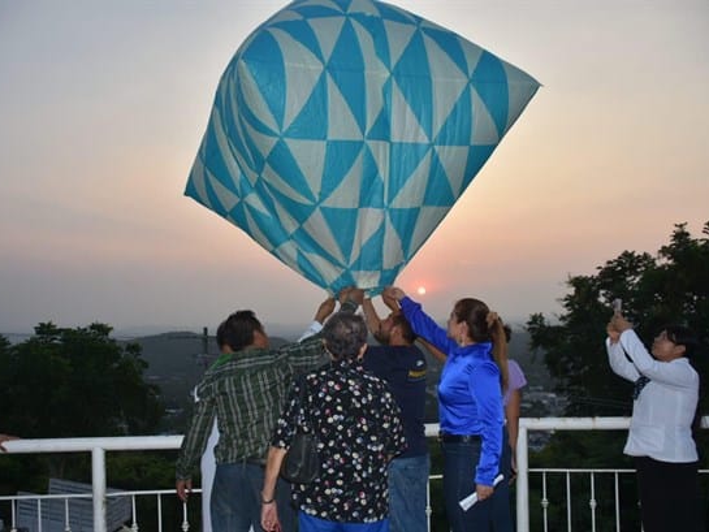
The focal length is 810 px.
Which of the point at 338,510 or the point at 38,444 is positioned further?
the point at 38,444

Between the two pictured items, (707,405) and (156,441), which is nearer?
(156,441)

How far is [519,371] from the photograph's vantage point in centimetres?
346

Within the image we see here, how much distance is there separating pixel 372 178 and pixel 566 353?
1387 cm

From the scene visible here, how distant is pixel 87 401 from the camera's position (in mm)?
23016

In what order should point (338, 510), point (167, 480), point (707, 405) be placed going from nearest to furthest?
1. point (338, 510)
2. point (707, 405)
3. point (167, 480)

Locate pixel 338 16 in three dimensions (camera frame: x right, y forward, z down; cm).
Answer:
(-7, 389, -120)

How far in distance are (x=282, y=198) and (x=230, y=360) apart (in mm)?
1165

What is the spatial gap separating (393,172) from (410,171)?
9cm

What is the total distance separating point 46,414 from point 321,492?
2276 centimetres

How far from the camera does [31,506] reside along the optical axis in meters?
15.2

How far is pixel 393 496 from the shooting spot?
310 centimetres

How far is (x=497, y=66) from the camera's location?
4.20 meters

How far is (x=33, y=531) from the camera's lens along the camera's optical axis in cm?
1374

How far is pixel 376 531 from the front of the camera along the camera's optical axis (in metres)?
2.44

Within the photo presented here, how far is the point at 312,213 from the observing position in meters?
3.77

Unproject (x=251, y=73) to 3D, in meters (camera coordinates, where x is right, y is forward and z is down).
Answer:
(-0.46, 3.64, -0.86)

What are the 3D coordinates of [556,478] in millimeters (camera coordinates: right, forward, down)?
(3855, 15596, 4055)

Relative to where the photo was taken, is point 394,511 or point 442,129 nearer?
point 394,511

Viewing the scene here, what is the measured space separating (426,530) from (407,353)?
0.72m

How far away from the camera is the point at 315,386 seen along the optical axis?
240cm

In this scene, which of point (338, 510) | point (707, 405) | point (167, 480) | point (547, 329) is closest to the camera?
point (338, 510)

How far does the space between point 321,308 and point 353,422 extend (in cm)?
119
